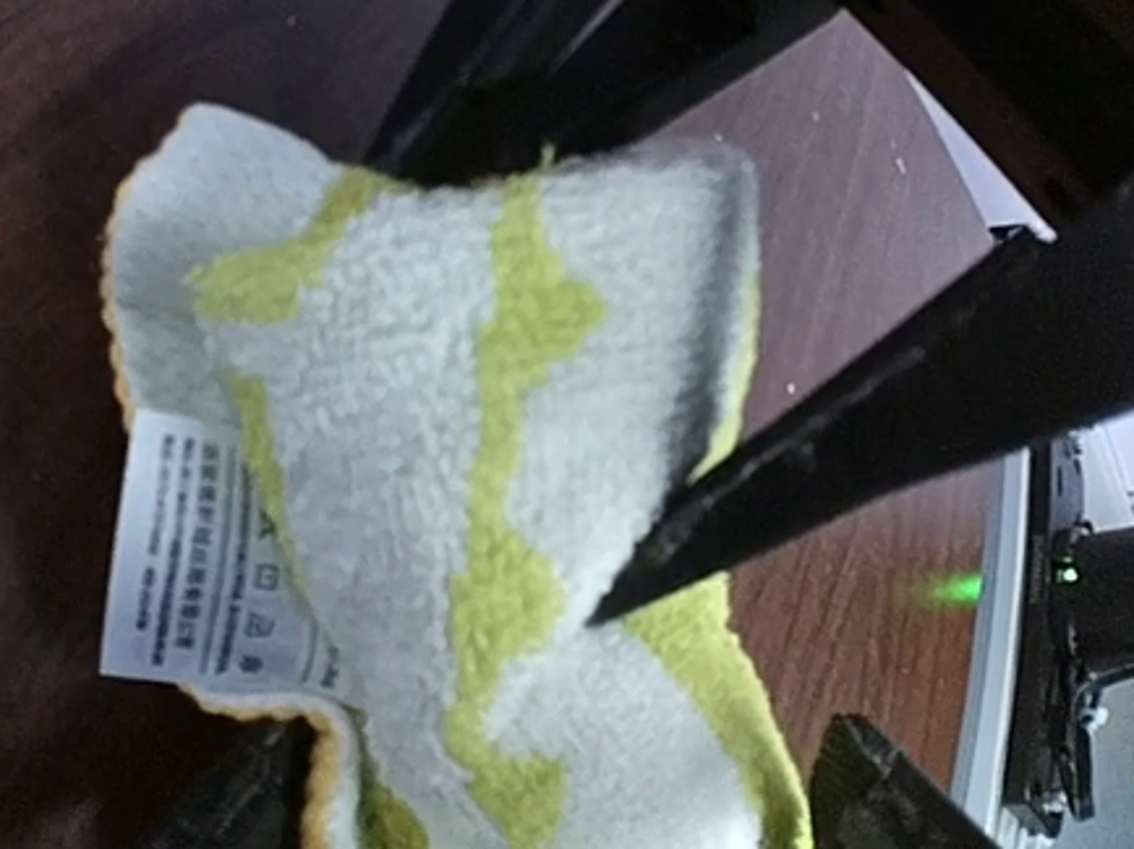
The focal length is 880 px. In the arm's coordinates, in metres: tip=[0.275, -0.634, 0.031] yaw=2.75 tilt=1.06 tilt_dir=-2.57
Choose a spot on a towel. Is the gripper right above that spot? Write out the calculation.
Towel: pixel (466, 385)
Where the gripper would land: (564, 764)
Error right in the picture ≈ -0.034 m
Error up in the picture ≈ 0.035 m
Picture right, in the arm's axes = (cos(yaw), sin(yaw)) = (cos(2.75), sin(2.75)) = (-0.924, 0.382)
Picture up, in the arm's axes = (-sin(yaw), cos(yaw)) = (-0.382, -0.924)
Move = error right * picture right + error up * picture up = -0.034 * (-0.924, 0.382) + 0.035 * (-0.382, -0.924) = (0.018, -0.045) m
Target = tip + move = (0.275, -0.634) + (0.018, -0.045) = (0.293, -0.679) m
Length of the move = sqrt(0.018^2 + (-0.045)^2) = 0.048 m
Lined up (within 0.02 m)? 0.048 >= 0.02, so no
